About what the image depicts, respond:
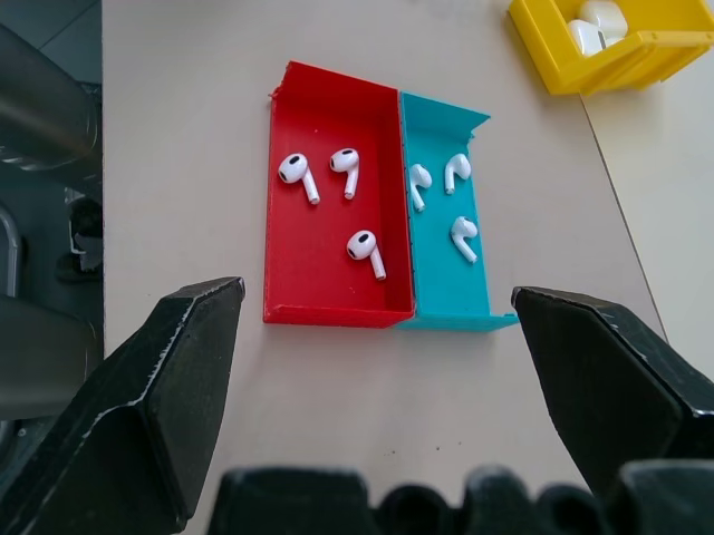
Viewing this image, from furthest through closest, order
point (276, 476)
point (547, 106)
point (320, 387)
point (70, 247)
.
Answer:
point (70, 247)
point (547, 106)
point (320, 387)
point (276, 476)

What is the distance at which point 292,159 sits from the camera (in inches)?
10.10

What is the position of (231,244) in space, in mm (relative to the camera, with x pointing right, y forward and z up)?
(-65, 241, 12)

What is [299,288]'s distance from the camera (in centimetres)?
24.4

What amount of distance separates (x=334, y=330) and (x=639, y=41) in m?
0.338

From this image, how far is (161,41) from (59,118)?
0.218 m

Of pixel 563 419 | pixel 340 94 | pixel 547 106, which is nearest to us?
pixel 563 419

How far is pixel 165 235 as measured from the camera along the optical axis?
230 millimetres

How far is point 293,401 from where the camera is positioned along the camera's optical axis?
0.225 metres

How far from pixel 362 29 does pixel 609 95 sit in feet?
0.865

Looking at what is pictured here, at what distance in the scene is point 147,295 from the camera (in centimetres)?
21.7

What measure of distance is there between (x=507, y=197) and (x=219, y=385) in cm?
29.1

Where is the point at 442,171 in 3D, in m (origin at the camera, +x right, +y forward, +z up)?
(0.064, 0.309, 0.067)

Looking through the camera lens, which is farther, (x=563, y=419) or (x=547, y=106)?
(x=547, y=106)

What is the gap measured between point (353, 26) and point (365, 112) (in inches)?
3.40

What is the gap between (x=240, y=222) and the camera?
0.810 ft

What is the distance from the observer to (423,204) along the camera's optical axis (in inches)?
11.39

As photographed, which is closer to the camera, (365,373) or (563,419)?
(563,419)

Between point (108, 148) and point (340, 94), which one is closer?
point (108, 148)

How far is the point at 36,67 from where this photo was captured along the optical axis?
0.387m

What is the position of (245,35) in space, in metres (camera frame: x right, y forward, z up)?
(-0.070, 0.290, 0.154)

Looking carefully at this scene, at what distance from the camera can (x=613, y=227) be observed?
364 mm

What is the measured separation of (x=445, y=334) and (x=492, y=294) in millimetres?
48
